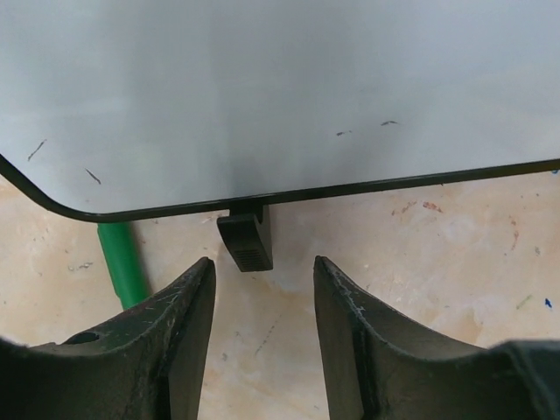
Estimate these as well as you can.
[request] What's the camera depth reading for the whiteboard at 271,87? Use millimeters. No need to be exact.
[reply] Roughly 95 mm.
[request] dist the surface at 520,304 to the whiteboard at 271,87? Use millimeters. No need to be exact.
[reply] It's about 139 mm.
[request] the depth at the surface at 520,304? Use millimeters. No need to be exact.
[reply] Roughly 157 mm from the viewpoint.
[request] Can you tell if the surface at 200,88 is closer to the camera than the surface at 507,231? Answer yes or no.
[reply] yes
[request] Depth reading at the surface at 550,136? Use millimeters. No need to be exact.
[reply] Roughly 103 mm.
[request] Looking at this photo, what's the depth of the surface at 360,262? Use millimeters. No need to be exact.
[reply] I'd estimate 160 mm.
[request] Between the surface at 463,173 and the surface at 200,88, what's the distance? Use millimeters. No need to be exact.
[reply] About 85 mm, straight-line.
